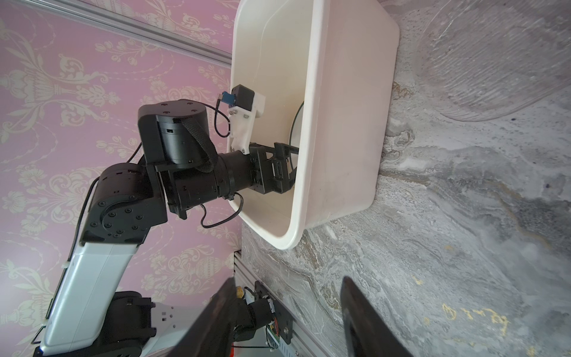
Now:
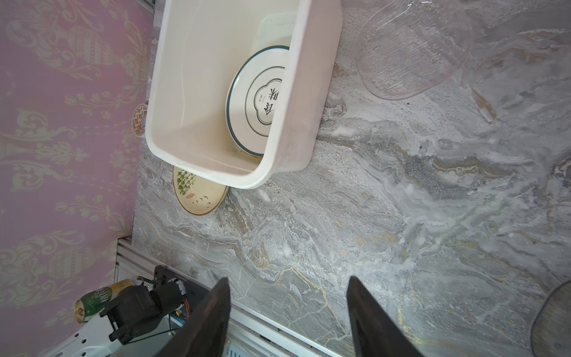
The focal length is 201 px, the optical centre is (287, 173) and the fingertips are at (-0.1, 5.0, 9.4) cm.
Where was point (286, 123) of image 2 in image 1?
[310, 185]
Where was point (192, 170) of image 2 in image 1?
[249, 224]
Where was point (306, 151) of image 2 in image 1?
[364, 191]
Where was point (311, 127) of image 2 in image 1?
[366, 164]
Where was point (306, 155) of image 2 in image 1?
[366, 195]
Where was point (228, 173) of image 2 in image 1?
[269, 232]
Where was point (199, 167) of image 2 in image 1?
[253, 222]
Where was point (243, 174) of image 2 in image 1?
[279, 236]
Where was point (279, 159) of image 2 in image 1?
[316, 216]
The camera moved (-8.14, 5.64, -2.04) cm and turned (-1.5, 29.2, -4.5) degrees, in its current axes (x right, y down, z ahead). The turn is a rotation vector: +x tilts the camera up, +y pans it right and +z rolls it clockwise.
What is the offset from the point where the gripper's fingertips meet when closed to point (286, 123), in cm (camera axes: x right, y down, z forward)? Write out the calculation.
Match in image 1: (310, 185)
Lens distortion: small
Without the rotation = (310, 185) rotated by (1.5, -29.2, 4.5) degrees = (202, 178)
Disparity in x = 202 − 286 = -84 px
Pixels from centre = 202 − 287 = -85 px
Depth = (focal length × move right − pixels from centre × move ahead) ÷ disparity = (201 × (-8.14) − (-85) × (-2.04)) ÷ (-84) = (-1636.14 − 173.4) ÷ (-84) = -1809.54 ÷ (-84) = 21.5 cm
Right of the camera ≈ 0.0 cm
Down from the camera ≈ -5.1 cm
Offset = (right, down, depth) − fingertips = (0.0, -5.1, 21.5) − (-0.1, 5.0, 9.4) = (0.1, -10.1, 12.1) cm
If I closed now, would that point be between the fingertips? no
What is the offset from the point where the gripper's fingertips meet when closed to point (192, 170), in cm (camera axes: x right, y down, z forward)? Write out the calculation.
Match in image 1: (249, 224)
Lens distortion: small
Without the rotation = (249, 224) rotated by (1.5, -29.2, 4.5) degrees = (114, 223)
Disparity in x = 114 − 192 = -78 px
Pixels from centre = 114 − 287 = -173 px
Depth = (focal length × move right − pixels from centre × move ahead) ÷ disparity = (201 × (-8.14) − (-173) × (-2.04)) ÷ (-78) = (-1636.14 − 352.92) ÷ (-78) = -1989.06 ÷ (-78) = 25.5 cm
Right of the camera = (x − centre x) × depth ÷ focal length = (192 − 287) × 25.5 ÷ 201 = -12.1 cm
Down from the camera = (y − centre y) × depth ÷ focal length = (170 − 173) × 25.5 ÷ 201 = -0.4 cm
Offset = (right, down, depth) − fingertips = (-12.1, -0.4, 25.5) − (-0.1, 5.0, 9.4) = (-12.0, -5.4, 16.1) cm
If I closed now, would that point be between the fingertips? no
